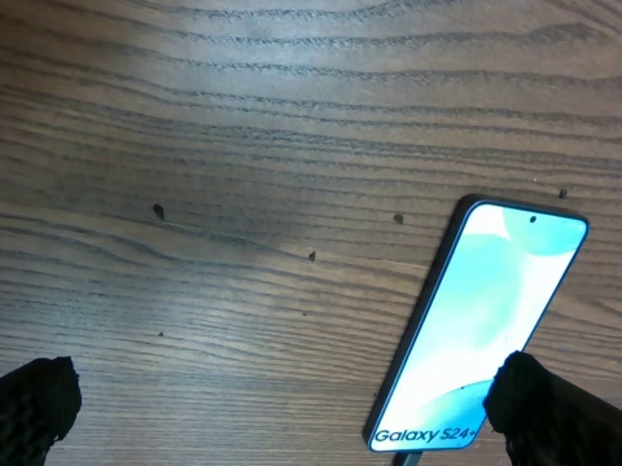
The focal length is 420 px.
To line up with the phone, the gripper must shift right.
Counting only the direction the gripper points, the phone is ahead of the jaw tips by eleven centimetres.
